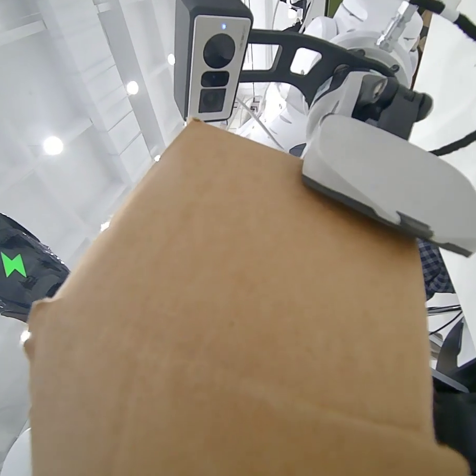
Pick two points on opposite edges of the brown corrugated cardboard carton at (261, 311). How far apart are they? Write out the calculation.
Real size ≈ 9.2 cm
Edge pixels: (33, 311), (425, 311)
Size in the image = 425 - 33 = 392 px
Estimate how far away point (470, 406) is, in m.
0.508
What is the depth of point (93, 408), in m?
0.044
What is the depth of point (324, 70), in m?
0.160
